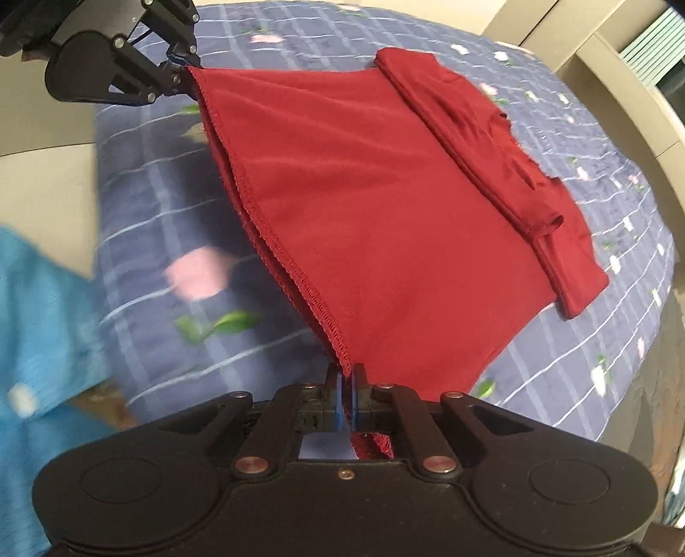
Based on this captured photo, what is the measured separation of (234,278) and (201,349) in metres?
0.061

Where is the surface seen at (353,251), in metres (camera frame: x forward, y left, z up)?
(0.266, -0.006, 0.037)

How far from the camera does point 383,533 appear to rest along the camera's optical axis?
0.130 feet

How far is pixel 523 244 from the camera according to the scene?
1.150 feet

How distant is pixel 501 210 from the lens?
1.159 ft

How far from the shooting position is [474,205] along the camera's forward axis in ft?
1.127

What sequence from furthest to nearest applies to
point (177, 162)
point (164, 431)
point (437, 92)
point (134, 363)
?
point (437, 92) → point (177, 162) → point (134, 363) → point (164, 431)

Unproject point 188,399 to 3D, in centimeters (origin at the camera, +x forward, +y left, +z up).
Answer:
(20.4, 11.5, -7.5)

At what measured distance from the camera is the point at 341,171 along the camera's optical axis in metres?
0.282

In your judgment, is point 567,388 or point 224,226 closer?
point 224,226

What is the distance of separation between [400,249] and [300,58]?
34.0 cm

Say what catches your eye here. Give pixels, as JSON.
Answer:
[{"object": "blue cloth", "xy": [38, 325]}]

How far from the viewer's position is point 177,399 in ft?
0.662

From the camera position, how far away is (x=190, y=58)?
7.73 inches

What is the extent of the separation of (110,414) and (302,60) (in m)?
0.489

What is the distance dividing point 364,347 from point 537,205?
1.032 ft

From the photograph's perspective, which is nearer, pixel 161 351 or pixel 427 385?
pixel 161 351

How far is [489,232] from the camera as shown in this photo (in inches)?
13.15
